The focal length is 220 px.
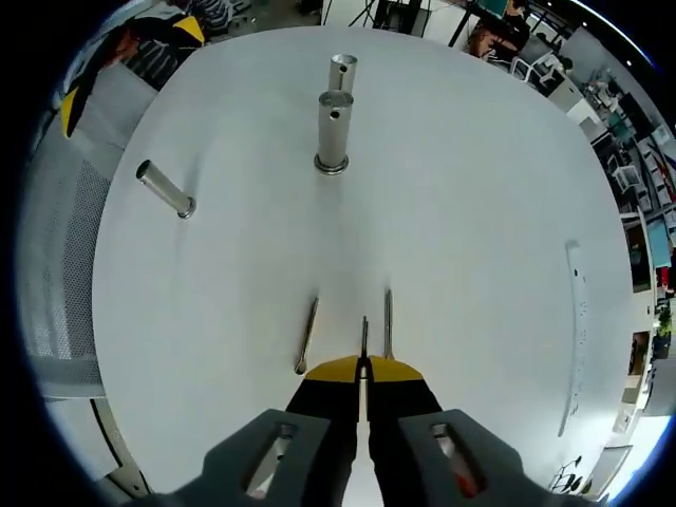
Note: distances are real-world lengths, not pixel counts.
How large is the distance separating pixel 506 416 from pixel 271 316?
0.232 meters

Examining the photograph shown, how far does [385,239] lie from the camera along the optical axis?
157 mm

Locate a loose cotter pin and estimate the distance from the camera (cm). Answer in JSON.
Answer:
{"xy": [306, 334], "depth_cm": 13.4}

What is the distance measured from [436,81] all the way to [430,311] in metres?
0.293

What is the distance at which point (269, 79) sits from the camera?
0.601ft

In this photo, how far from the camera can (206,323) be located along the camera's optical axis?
0.416 ft

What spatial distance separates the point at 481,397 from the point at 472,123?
0.291m

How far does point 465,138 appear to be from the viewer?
196 millimetres

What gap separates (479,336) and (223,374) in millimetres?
193

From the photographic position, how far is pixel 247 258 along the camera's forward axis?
141 millimetres

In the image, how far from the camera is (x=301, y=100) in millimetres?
178

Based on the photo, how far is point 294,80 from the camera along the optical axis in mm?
186

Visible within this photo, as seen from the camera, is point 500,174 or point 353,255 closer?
point 353,255

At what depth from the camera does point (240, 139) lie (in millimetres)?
161

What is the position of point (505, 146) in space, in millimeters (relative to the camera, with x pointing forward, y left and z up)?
(208, -192, 141)

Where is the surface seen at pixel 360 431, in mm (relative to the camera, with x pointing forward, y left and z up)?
(123, -5, -122)

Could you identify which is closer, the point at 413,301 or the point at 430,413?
the point at 430,413

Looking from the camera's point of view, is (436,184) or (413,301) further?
(436,184)
